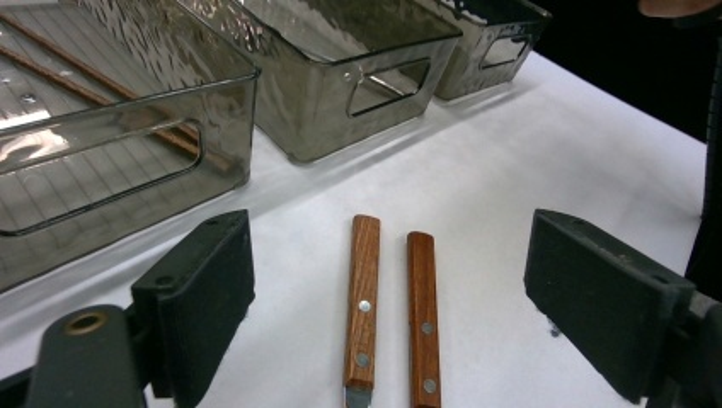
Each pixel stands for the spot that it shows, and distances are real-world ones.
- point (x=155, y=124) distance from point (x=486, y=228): 21 centimeters
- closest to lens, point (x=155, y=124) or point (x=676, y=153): Point (x=155, y=124)
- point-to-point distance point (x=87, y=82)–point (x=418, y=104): 24 centimeters
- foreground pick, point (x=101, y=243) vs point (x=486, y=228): Point (x=101, y=243)
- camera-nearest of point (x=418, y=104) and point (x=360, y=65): Point (x=360, y=65)
